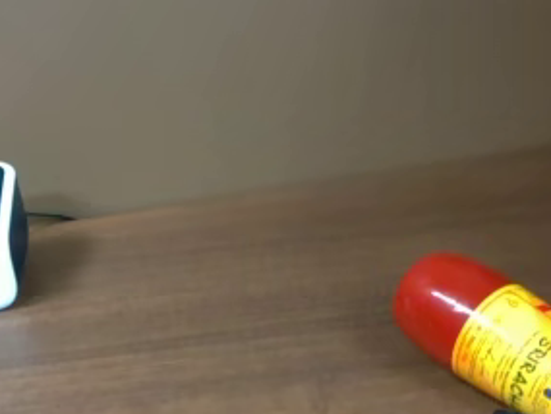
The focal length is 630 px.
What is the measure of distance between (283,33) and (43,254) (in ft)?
0.98

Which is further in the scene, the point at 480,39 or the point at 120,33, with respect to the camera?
the point at 480,39

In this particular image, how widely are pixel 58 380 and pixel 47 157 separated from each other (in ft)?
0.87

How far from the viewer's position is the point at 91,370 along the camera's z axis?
0.40m

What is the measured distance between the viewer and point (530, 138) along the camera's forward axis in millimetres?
672

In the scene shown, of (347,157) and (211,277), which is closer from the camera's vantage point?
(211,277)

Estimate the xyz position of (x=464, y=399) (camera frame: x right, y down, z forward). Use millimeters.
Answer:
(102, 106, 363)

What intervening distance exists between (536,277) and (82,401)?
1.053 ft

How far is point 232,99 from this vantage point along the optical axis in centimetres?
59.8

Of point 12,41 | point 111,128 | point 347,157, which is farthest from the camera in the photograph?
point 347,157

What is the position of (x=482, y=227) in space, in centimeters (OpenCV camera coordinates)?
(16.4, 1.7, 53.7)

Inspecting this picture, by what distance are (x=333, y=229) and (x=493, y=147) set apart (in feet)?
0.71

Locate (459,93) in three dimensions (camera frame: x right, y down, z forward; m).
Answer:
(0.173, -0.109, 0.637)

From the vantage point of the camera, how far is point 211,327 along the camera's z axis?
0.44 meters

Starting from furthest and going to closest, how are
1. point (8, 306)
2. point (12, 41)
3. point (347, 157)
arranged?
point (347, 157) → point (12, 41) → point (8, 306)

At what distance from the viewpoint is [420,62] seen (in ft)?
2.02

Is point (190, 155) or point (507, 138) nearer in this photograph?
point (190, 155)

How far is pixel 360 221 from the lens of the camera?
0.56 metres

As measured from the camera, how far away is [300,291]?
47.3 centimetres

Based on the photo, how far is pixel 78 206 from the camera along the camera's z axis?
61.5cm

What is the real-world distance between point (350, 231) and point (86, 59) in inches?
11.15

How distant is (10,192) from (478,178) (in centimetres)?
42.7

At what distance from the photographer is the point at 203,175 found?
625 millimetres
